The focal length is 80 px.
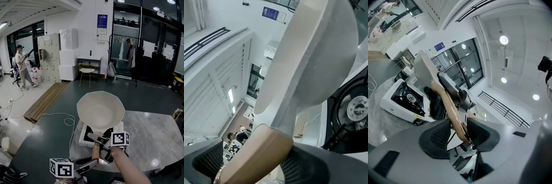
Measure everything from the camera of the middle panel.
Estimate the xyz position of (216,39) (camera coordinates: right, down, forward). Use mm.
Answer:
(-1336, -1338, 1503)

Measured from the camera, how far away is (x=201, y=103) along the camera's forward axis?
1794mm

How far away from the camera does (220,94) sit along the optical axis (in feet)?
8.321

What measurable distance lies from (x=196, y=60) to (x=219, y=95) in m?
1.797

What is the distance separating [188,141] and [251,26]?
449.8cm

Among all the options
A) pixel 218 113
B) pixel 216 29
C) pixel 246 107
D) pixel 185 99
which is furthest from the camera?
pixel 246 107

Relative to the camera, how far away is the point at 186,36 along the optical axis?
1674 mm

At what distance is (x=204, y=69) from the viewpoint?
1.204 meters

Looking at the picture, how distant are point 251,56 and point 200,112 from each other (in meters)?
2.839

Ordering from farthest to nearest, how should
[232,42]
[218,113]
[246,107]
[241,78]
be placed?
[246,107]
[241,78]
[218,113]
[232,42]

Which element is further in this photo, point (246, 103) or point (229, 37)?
point (246, 103)

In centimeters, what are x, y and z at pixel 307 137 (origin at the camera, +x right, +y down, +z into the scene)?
(62.1, 80.6, 144.2)

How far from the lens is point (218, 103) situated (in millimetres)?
2972

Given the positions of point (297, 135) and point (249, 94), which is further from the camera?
point (249, 94)

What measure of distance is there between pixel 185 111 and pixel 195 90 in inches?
25.38

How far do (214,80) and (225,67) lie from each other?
0.650 metres

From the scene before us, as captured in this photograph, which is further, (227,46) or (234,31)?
(234,31)

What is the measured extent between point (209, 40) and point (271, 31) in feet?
6.122

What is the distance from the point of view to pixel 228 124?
434.3 centimetres

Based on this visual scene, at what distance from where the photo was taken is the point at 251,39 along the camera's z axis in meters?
2.557

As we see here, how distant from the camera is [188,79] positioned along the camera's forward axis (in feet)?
3.046

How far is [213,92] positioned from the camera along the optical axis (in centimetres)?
223.4

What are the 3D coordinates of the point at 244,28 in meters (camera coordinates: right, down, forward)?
(-0.836, -2.033, 2.162)
